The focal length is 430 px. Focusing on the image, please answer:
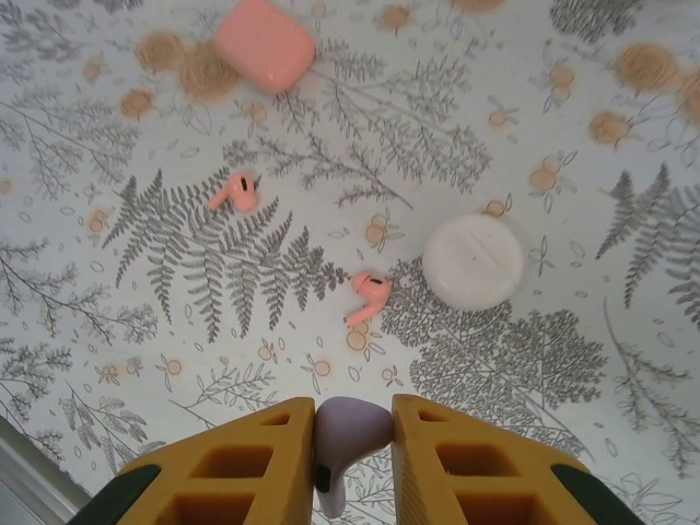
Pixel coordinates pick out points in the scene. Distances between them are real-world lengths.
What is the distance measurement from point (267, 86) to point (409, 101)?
0.277ft

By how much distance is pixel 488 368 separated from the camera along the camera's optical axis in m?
0.223

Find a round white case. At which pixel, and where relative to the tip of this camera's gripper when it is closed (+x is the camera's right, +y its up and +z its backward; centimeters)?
(474, 259), offset (6.0, 3.5, -11.9)

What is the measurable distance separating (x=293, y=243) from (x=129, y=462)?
159mm

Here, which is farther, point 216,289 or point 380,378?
point 216,289

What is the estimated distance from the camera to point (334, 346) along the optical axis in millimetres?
238

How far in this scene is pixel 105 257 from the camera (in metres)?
0.270

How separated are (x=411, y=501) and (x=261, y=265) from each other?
0.199 meters

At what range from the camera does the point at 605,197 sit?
0.226 m

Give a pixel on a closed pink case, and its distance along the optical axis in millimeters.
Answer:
[265, 44], 250 millimeters

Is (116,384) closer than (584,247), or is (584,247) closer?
(584,247)

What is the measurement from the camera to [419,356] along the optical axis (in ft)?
0.755

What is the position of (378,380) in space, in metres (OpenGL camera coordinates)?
(0.015, -0.064, -0.232)

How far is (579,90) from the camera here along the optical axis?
0.236 metres

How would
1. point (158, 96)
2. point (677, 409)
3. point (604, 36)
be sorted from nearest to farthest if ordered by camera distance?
1. point (677, 409)
2. point (604, 36)
3. point (158, 96)

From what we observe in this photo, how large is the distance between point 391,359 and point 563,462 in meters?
0.169

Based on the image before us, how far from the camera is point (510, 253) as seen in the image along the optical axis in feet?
0.692

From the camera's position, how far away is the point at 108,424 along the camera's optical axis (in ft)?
0.832

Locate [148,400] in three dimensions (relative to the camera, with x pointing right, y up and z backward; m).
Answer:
(-0.119, -0.082, -0.252)
